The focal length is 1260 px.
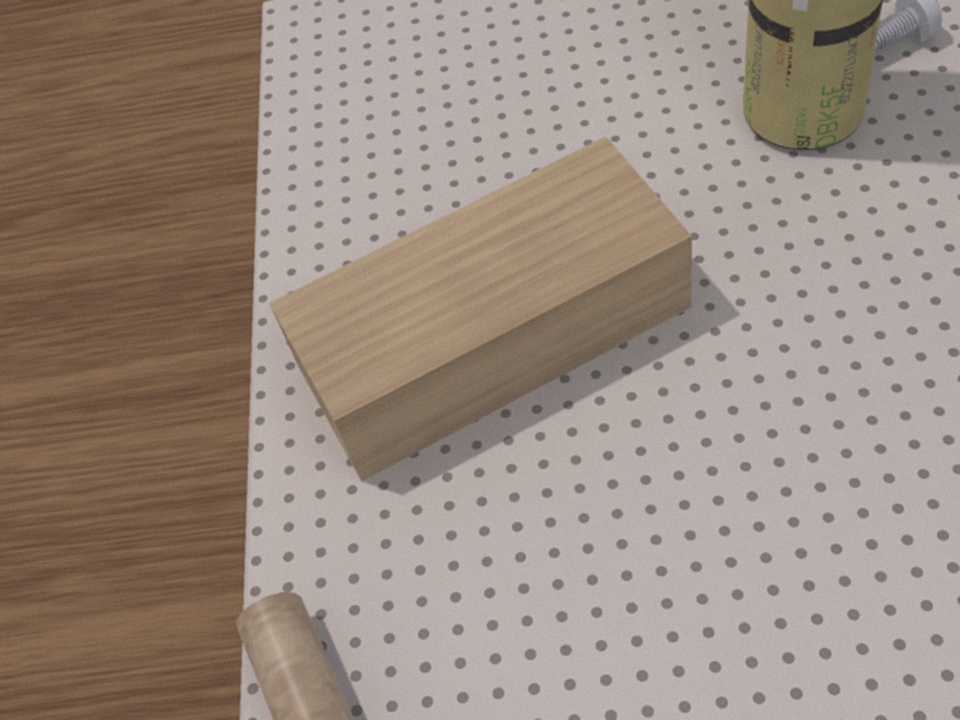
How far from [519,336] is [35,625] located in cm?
98.0

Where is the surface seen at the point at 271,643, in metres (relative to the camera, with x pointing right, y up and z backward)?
(-0.071, -0.097, -0.432)

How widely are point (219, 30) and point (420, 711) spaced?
1.487 metres

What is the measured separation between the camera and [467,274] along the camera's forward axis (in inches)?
19.03

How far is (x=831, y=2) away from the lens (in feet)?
1.583

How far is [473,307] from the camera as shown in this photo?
0.474 meters

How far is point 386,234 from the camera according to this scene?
561 millimetres

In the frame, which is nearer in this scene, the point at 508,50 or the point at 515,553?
the point at 515,553

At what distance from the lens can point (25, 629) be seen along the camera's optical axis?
1.286 metres

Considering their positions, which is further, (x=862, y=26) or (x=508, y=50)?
(x=508, y=50)

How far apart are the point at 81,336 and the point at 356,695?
1.139m

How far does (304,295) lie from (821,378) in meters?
0.203

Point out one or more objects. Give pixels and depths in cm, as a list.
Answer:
- block (487, 304): 47.4 cm

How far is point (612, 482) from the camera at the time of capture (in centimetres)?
47.7

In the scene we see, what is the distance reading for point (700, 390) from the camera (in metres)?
0.495

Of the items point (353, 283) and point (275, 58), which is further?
point (275, 58)

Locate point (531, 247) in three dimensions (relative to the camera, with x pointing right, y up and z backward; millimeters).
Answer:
(20, 43, -487)

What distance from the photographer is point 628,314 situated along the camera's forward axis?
498mm
